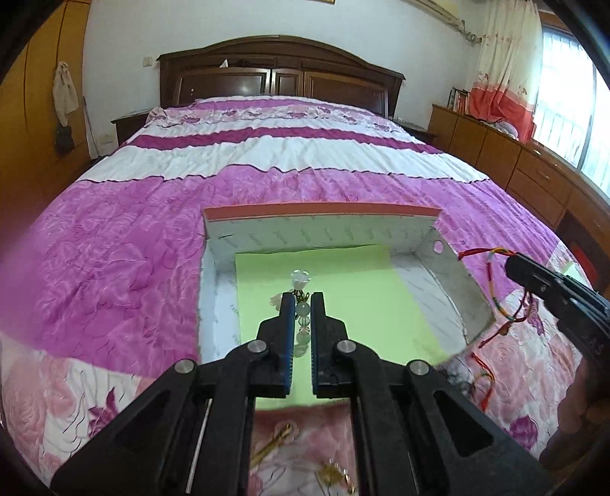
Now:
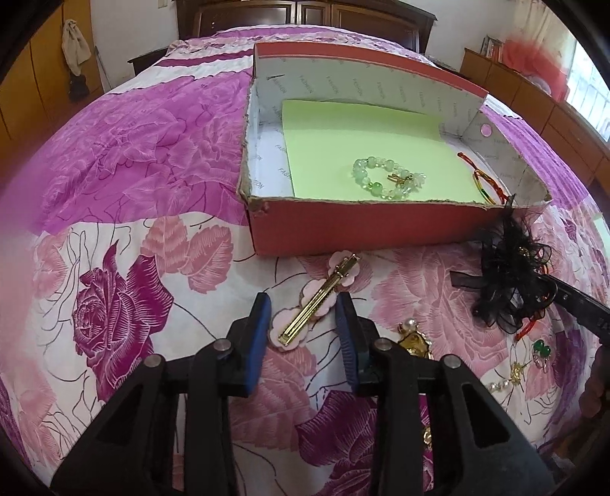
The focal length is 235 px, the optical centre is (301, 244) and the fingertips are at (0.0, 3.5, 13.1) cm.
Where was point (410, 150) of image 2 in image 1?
[356, 291]
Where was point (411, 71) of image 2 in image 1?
[358, 213]
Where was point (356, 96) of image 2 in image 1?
[305, 243]
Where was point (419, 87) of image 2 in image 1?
[367, 225]
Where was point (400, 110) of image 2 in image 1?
[349, 247]
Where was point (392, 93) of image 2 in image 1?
[340, 235]
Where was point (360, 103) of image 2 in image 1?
[309, 249]
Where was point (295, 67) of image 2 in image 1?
[243, 227]
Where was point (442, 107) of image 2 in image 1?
[392, 234]
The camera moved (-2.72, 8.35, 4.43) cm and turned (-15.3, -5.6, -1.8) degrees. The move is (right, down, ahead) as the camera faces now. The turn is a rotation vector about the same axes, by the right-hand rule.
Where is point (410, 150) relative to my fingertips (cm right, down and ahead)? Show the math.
Match in image 1: (356, 291)
Lens distortion: too large to triangulate
Depth by eye ≈ 20.3 cm
Right of the camera ≈ 10.9 cm
Down from the camera ≈ -9.3 cm
From the fingertips = (right, down, depth) - fingertips = (10.9, -9.3, 20.3) - (0.0, 3.5, 13.1) = (10.9, -12.8, 7.2) cm
Would closing now pinch that exact spot? no
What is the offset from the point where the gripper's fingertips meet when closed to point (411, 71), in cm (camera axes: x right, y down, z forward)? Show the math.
Match in image 1: (358, 213)
Lens distortion: too large to triangulate
Depth by eye ≈ 16.9 cm
Right of the camera ≈ 11.1 cm
Down from the camera ≈ -17.3 cm
From the fingertips = (right, down, depth) - fingertips = (11.1, -17.3, 16.9) - (0.0, 3.5, 13.1) = (11.1, -20.8, 3.8) cm
Would closing now pinch that exact spot? no
